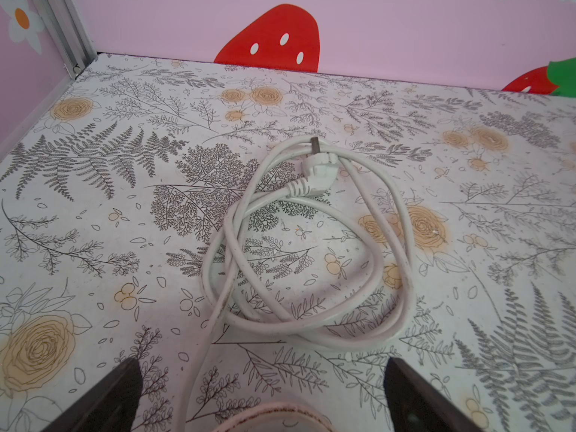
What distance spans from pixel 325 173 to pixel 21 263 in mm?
232

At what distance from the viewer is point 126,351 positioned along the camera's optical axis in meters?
0.137

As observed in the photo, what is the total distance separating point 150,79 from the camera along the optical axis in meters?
0.308

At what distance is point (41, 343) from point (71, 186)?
121mm

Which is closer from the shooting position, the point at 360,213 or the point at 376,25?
the point at 360,213

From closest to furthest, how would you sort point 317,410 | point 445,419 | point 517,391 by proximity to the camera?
point 445,419
point 317,410
point 517,391

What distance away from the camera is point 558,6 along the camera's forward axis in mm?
359

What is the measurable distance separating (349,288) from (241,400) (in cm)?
9.6

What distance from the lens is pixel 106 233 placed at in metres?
0.179

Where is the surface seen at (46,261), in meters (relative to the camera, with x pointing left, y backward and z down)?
(0.170, -0.160, 0.030)

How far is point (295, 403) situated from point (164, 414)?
0.070 meters

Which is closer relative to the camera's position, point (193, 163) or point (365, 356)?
point (365, 356)

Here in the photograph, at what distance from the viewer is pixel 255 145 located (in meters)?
0.258

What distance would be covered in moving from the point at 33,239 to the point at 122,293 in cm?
8.5

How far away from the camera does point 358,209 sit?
224 mm

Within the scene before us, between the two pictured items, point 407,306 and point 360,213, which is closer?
point 407,306

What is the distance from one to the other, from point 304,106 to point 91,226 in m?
0.249

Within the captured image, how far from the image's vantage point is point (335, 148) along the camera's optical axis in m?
0.220

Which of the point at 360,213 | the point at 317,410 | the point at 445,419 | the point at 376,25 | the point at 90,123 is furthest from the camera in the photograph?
the point at 376,25

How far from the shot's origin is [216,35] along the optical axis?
35.9 centimetres

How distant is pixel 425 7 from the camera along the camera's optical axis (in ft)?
1.154

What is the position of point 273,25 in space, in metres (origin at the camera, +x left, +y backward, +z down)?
(0.022, -0.356, -0.244)

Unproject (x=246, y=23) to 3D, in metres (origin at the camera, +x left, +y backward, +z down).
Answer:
(0.060, -0.353, -0.246)
